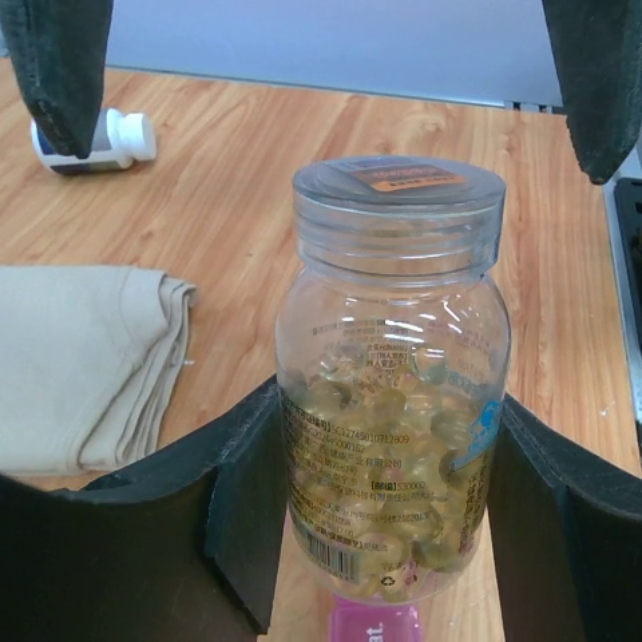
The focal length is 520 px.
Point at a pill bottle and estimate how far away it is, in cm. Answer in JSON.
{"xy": [392, 327], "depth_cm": 9.5}
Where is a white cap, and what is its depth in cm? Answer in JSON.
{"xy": [137, 137], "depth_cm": 44.8}
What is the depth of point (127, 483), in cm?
7.2
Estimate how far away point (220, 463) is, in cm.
8.4
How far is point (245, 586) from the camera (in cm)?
9.5
